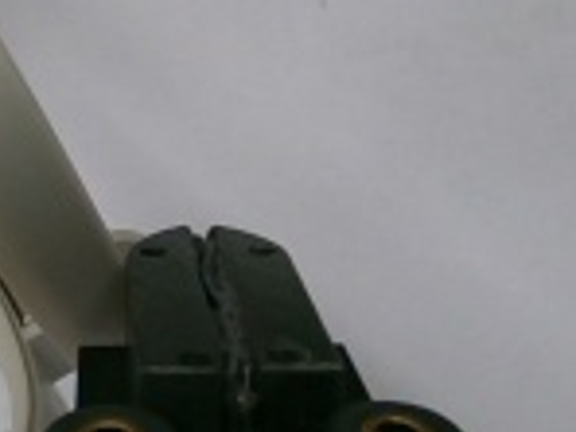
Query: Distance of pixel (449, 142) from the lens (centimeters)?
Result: about 29.7 centimeters
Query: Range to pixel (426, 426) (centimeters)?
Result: about 7.4 centimeters
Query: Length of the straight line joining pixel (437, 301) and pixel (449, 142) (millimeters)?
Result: about 63 millimeters
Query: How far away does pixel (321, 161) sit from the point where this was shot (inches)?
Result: about 11.6 inches
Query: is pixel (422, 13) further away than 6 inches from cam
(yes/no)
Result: yes
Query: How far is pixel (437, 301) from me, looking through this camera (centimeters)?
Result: about 25.9 centimeters
